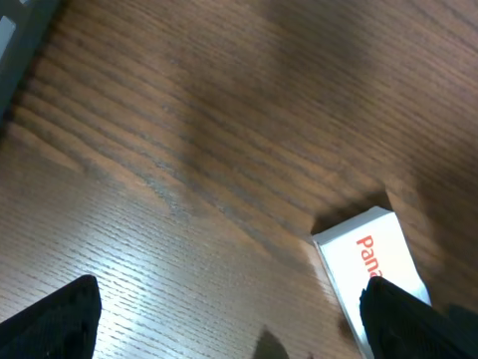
**Question:** What's the along-axis gap between the gripper tips and the package at column 363, row 252 in millimeters?
**Answer:** Close to 86 millimeters.

**Question:** How far apart sideways are the gripper tips and the package at column 363, row 252, and in what direction in millimeters?
**Answer:** 83 millimeters right, approximately.

